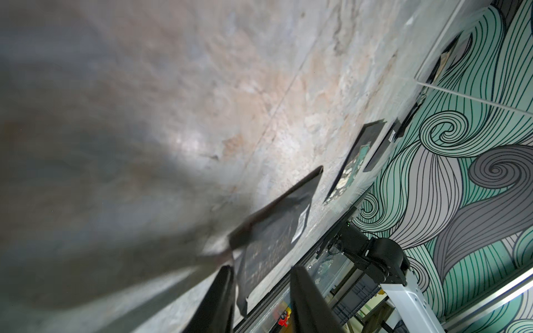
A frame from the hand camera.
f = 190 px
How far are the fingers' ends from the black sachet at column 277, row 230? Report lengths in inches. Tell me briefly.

Right now, the black sachet at column 277, row 230 is 1 inch from the gripper tips.

